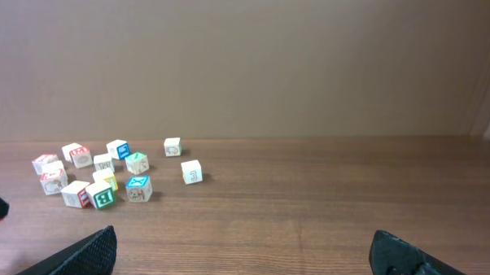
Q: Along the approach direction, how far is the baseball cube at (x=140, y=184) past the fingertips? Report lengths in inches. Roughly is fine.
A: 11in
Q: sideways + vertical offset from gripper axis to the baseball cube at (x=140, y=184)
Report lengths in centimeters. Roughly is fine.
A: left: 16cm; down: 15cm
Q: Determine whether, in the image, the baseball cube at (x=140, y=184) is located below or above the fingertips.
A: above
